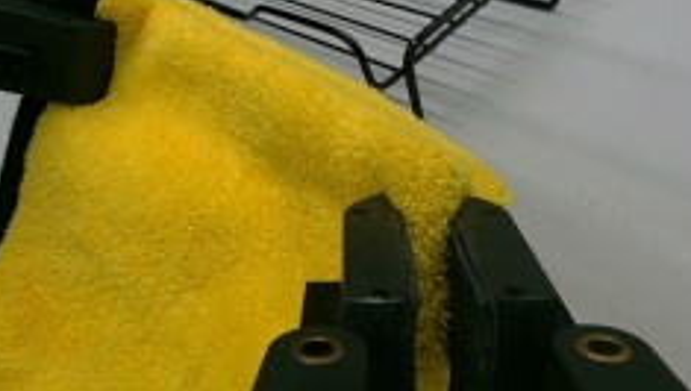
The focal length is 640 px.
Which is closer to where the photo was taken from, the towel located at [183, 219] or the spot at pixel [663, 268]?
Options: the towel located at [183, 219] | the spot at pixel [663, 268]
the towel located at [183, 219]
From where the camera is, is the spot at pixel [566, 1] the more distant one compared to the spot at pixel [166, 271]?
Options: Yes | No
Yes
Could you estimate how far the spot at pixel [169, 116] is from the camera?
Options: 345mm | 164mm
164mm
